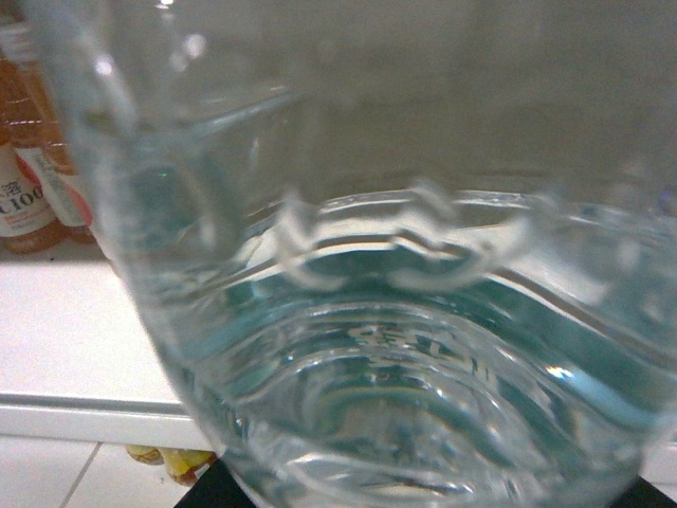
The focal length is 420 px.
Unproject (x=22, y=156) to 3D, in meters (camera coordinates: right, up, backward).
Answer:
(-0.286, 0.097, -0.370)

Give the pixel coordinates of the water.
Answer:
(402, 318)

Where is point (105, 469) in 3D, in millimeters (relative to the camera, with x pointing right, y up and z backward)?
(-327, -277, -568)

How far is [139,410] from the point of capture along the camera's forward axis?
0.282 m

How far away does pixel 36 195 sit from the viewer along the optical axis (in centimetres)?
40.4

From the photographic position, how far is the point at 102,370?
0.312m

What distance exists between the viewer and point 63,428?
0.298 m

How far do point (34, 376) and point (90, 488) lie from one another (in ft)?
1.081

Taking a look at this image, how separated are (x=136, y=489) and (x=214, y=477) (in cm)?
57.4

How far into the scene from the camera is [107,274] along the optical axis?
401 millimetres

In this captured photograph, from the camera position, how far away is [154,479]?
548mm

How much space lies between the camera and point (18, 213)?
40.0cm

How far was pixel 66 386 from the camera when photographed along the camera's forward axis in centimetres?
30.4
